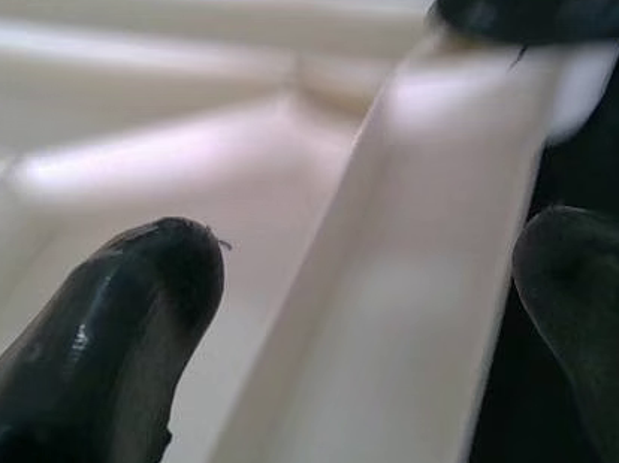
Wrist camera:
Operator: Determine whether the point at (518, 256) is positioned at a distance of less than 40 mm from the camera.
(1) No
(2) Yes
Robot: (1)
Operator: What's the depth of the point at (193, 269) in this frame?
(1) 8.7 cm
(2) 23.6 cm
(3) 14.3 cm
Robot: (1)
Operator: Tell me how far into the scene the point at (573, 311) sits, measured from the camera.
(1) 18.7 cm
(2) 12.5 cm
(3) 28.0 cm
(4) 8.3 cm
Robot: (4)
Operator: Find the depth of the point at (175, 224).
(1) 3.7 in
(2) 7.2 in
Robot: (1)
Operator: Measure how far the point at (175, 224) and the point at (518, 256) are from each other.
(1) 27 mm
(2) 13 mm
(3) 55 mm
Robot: (3)
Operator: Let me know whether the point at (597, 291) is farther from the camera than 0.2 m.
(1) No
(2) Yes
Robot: (1)
